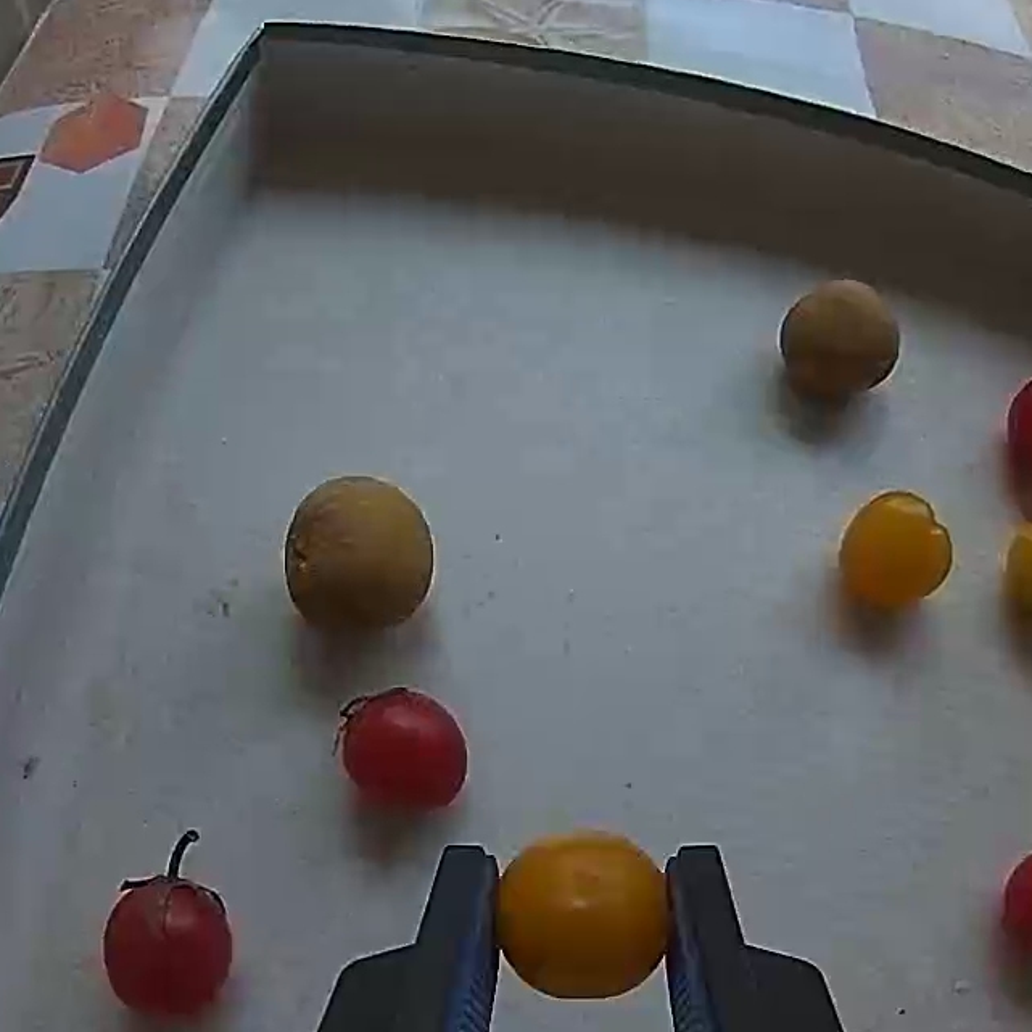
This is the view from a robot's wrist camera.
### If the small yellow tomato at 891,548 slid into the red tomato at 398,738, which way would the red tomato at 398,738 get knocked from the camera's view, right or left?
left

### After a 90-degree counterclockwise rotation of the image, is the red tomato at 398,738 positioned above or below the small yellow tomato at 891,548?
below

